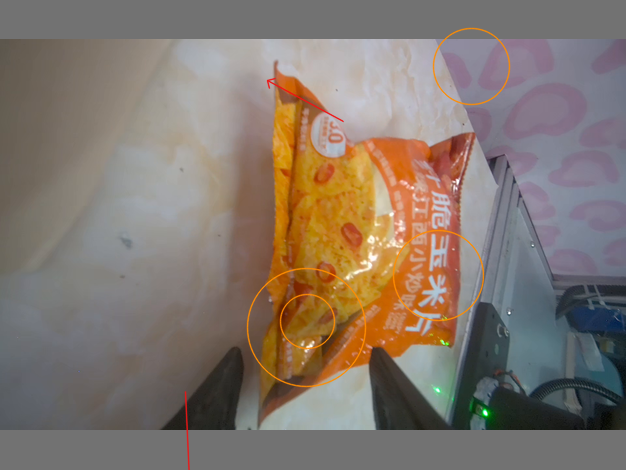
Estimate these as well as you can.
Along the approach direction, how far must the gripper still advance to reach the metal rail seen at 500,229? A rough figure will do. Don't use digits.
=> Eight inches.
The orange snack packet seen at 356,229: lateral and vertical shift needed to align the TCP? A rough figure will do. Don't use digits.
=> One inch right / two inches up.
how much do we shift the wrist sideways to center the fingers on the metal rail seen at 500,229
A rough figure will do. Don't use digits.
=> Eleven inches right.
